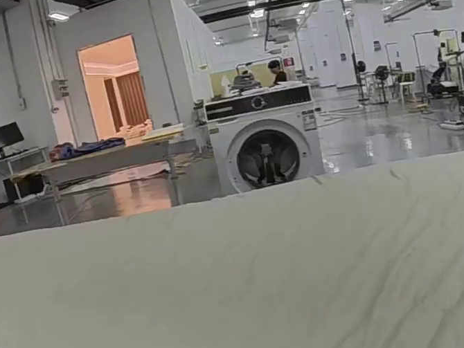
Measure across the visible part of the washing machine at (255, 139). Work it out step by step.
Actual size ≈ 59.3 cm
Endpoints: (212, 150), (317, 125)
Apparent size = √((317 - 212)² + (150 - 125)²) = 108 px
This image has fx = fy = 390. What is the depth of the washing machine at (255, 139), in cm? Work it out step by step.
Distance from the camera = focal length · actual size / apparent size = 390 · 59.3 / 108 = 214.1 cm
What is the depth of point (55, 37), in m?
6.823
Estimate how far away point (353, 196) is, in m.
0.919
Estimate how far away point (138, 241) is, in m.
0.971
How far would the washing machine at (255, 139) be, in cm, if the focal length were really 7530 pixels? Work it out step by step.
Distance from the camera = focal length · actual size / apparent size = 7530 · 59.3 / 108 = 4134.5 cm
